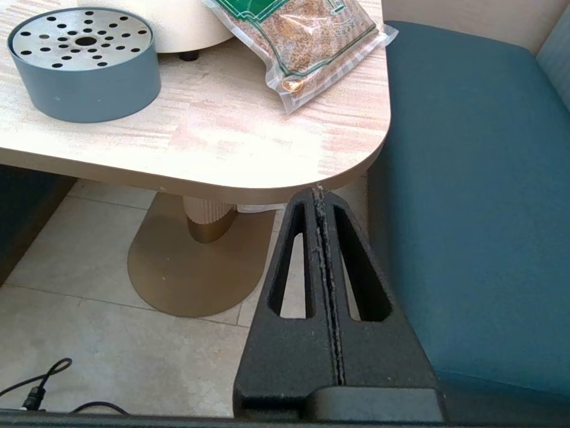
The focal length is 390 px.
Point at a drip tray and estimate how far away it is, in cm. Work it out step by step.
Position in the image: (85, 60)
Edge pixels: (19, 74), (156, 54)
Size in pixels = sqrt((156 - 19)^2 + (74 - 54)^2) = 138 px
Real size ≈ 11.3 cm
Distance from the camera = focal length * real size / size in pixels = 390 * 11.3 / 138 = 31.9 cm
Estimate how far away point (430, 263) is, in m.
0.642
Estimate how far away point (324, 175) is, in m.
0.321
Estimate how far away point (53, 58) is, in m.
0.314
